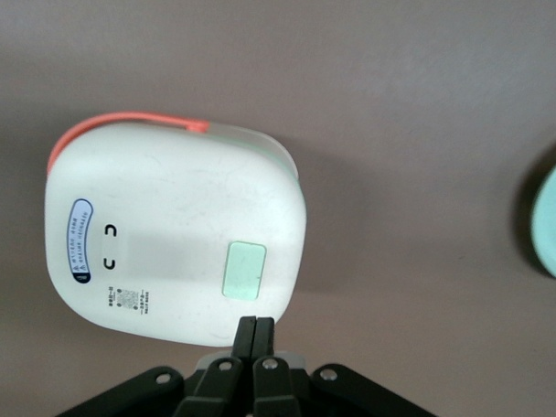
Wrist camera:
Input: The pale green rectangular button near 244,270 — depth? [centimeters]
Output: 24.8cm
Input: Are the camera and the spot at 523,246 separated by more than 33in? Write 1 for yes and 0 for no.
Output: 0
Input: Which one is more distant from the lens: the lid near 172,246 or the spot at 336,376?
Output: The lid near 172,246
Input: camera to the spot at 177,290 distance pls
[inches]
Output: 9.9in
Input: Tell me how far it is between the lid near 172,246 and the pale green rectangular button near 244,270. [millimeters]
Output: 52mm
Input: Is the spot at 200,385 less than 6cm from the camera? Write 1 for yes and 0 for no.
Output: 0
